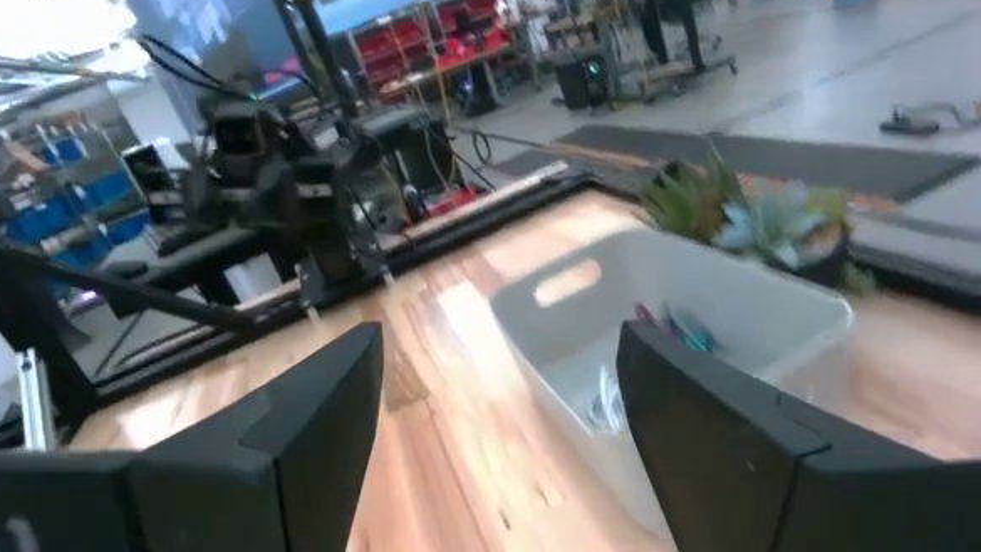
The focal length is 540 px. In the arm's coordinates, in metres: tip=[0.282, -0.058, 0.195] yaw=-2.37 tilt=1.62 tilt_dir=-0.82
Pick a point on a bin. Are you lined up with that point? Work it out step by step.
Bin: pixel (780, 343)
Spot straight below the gripper: below the image
Offset right in the image ≈ 0.138 m
Offset up in the image ≈ 0.182 m
Image right, in the arm's axes = (cos(yaw), sin(yaw)) = (cos(-2.37), sin(-2.37)) = (-0.717, -0.697)
Image up, in the arm's axes = (-sin(yaw), cos(yaw)) = (0.697, -0.717)
Move = offset right · image right + offset up · image up = 0.138 · (-0.717, -0.697) + 0.182 · (0.697, -0.717) = (0.028, -0.227) m
New position = tip + move = (0.282, -0.058) + (0.028, -0.227) = (0.310, -0.285) m
Length of the move = √(0.028² + (-0.227)²) = 0.229 m
Lined up (within 0.02 m)? 0.229 ≥ 0.02, so no
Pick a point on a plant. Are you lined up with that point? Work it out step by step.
Plant: pixel (747, 215)
Spot straight below the gripper: below the image
Offset right in the image ≈ 0.163 m
Offset up in the image ≈ 0.247 m
Image right, in the arm's axes = (cos(yaw), sin(yaw)) = (cos(-2.37), sin(-2.37)) = (-0.717, -0.697)
Image up, in the arm's axes = (-sin(yaw), cos(yaw)) = (0.697, -0.717)
Move = offset right · image right + offset up · image up = 0.163 · (-0.717, -0.697) + 0.247 · (0.697, -0.717) = (0.055, -0.291) m
New position = tip + move = (0.282, -0.058) + (0.055, -0.291) = (0.337, -0.349) m
Length of the move = √(0.055² + (-0.291)²) = 0.296 m
Lined up (within 0.02 m)? 0.296 ≥ 0.02, so no
